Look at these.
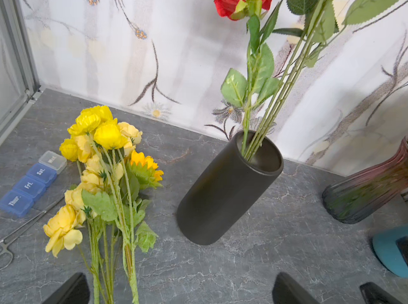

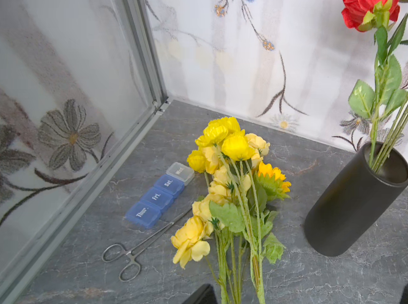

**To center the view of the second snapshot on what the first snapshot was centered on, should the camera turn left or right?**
Right

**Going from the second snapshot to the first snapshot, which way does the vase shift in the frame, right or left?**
Left

